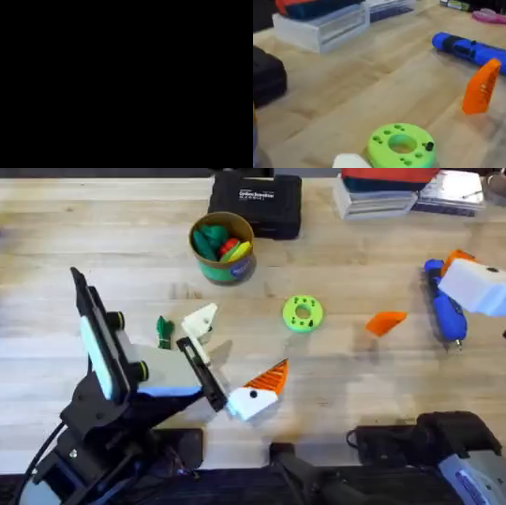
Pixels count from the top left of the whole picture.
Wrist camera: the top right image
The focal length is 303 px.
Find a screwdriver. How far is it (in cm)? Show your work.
Location: (479, 51)
Edges: (478, 66), (486, 44)
Apparent span = sqrt((486 - 478)^2 + (66 - 44)^2) = 23 px
Real span ≈ 4.6 cm
Depth = focal length * real span / apparent span = 303 * 4.6 / 23 = 60.6 cm
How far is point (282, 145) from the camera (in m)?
0.39
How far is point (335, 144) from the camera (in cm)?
40.4
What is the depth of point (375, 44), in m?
0.66
